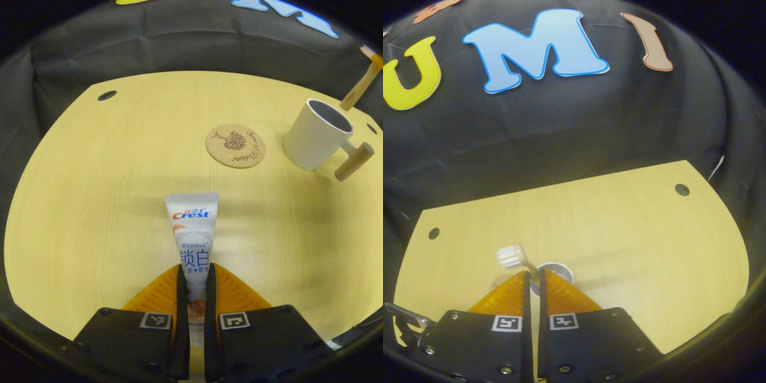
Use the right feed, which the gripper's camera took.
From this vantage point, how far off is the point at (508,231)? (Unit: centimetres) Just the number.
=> 43.7
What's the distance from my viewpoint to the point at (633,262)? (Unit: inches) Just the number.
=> 13.3
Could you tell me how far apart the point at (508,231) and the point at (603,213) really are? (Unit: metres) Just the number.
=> 0.263
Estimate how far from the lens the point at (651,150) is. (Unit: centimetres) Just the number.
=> 59.0
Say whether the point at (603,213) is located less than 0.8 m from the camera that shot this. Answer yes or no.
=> yes
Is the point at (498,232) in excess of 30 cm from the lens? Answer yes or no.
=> yes
